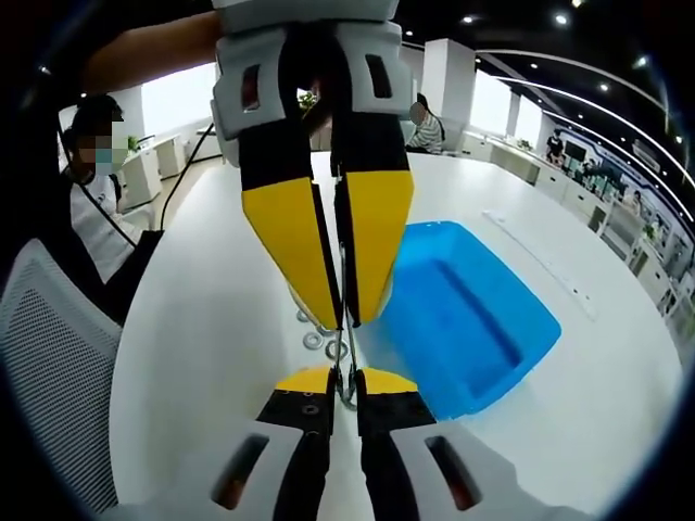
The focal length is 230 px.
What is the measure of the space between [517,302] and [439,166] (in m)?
0.59

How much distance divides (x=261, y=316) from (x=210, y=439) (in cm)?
11.6

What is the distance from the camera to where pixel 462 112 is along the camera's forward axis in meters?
3.06

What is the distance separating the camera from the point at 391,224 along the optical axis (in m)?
0.07

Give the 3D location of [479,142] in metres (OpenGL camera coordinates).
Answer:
(1.725, 1.624, -2.357)

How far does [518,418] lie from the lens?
4.50 inches

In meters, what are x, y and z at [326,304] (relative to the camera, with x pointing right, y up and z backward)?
(-0.007, -0.012, -0.068)

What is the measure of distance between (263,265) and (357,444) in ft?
0.65

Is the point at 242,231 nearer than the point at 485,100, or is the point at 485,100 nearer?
the point at 242,231

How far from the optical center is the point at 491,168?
75.8 cm

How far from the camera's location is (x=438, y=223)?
0.23 meters

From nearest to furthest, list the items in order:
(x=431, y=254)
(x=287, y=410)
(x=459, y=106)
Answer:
(x=287, y=410), (x=431, y=254), (x=459, y=106)

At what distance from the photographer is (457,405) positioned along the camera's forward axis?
0.330 feet

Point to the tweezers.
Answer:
(344,283)

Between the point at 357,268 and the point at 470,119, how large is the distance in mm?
4860

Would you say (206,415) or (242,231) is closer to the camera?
(206,415)

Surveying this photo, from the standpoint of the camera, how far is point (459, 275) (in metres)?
0.23

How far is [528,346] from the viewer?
0.15 m
